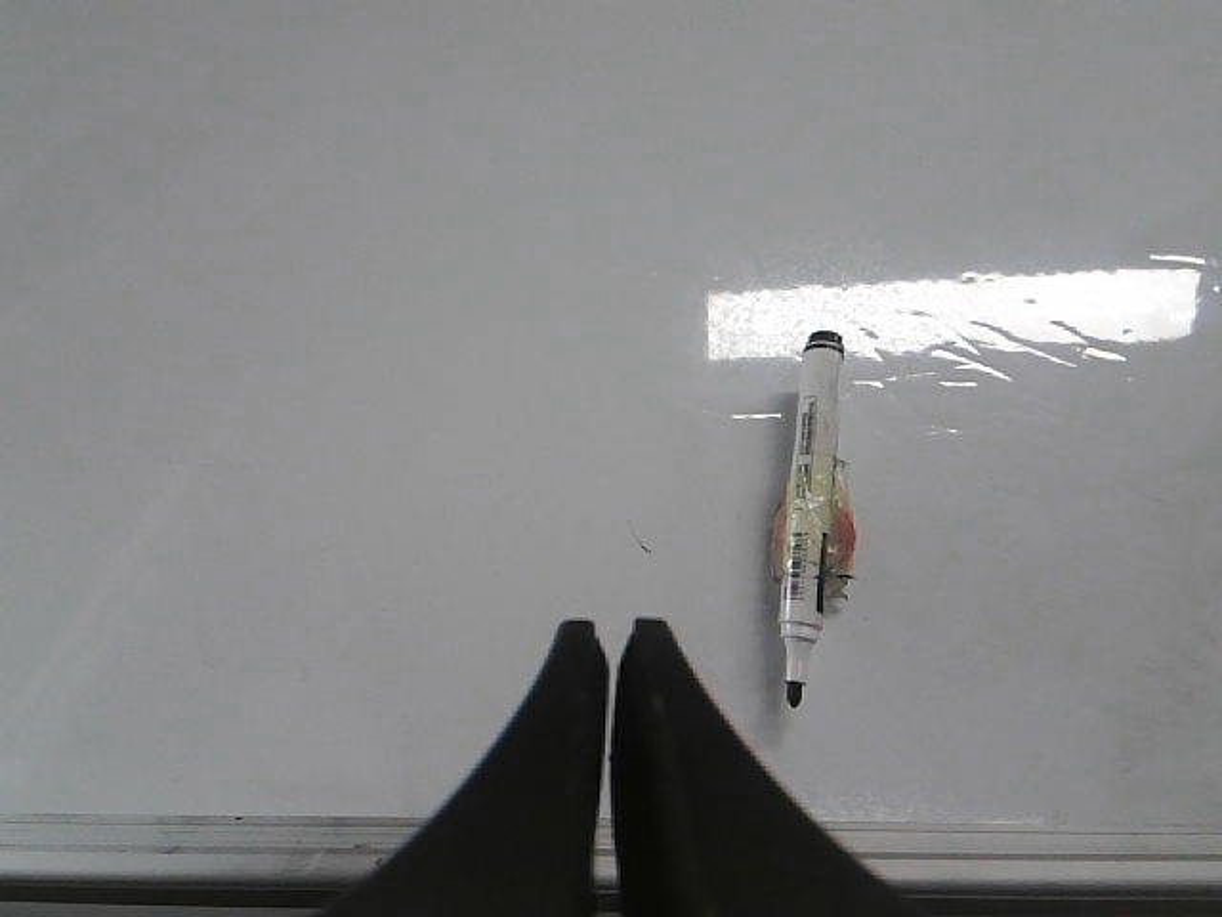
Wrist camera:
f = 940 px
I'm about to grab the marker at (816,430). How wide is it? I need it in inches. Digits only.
0.6
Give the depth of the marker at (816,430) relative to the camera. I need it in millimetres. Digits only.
337
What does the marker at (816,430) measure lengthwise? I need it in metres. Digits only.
0.136
